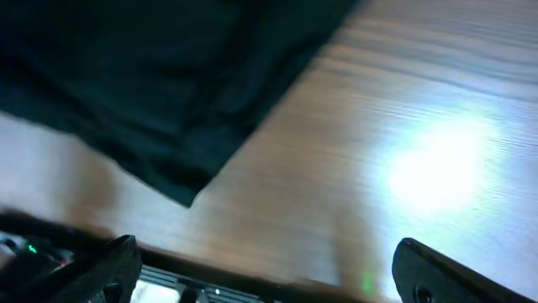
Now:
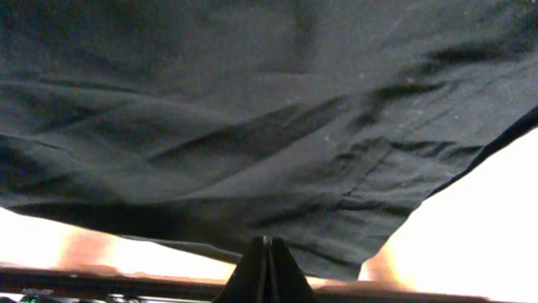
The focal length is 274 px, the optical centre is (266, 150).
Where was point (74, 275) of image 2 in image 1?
[73, 231]
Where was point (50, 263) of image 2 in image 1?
[55, 216]
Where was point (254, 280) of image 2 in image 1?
on the gripper
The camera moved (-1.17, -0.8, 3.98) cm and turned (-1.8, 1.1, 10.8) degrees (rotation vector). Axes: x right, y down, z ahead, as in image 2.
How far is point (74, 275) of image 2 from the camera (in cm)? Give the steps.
In image 1: (73, 231)
Lens distortion: small
With the camera's turn undone = (73, 231) rotated by (1.8, -1.1, -10.8) degrees = (85, 258)
Parallax in y = 258 - 275 = -17 px
Pixels from centre = 258 - 150 = 108 px
Depth = (focal length * move down - pixels from centre * move ahead) / parallax = (274 * (-0.8) - 108 * 3.98) / (-17) = (-219.2 - 429.84) / (-17) = -649.04 / (-17) = 38.2 cm
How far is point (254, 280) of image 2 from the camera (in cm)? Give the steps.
In image 1: it moves with the camera, so can't triangulate
Depth ≈ 6.3 cm
